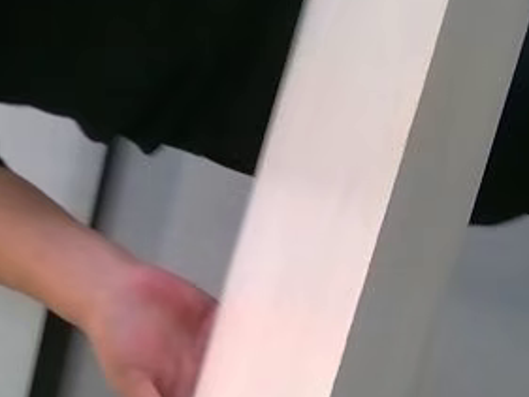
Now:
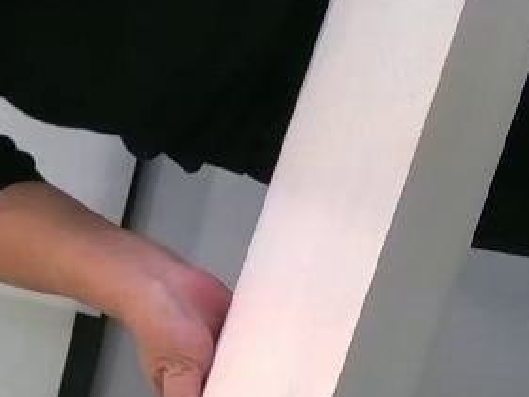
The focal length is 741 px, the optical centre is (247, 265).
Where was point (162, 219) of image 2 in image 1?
[129, 212]
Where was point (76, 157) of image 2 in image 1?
[45, 147]
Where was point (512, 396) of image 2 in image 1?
[471, 375]
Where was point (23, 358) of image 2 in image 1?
out of view
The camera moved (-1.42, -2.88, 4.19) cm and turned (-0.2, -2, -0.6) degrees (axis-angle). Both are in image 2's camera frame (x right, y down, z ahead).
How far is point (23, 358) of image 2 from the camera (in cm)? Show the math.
Same point in image 1: out of view, so can't triangulate
Estimated depth ≈ 128.7 cm
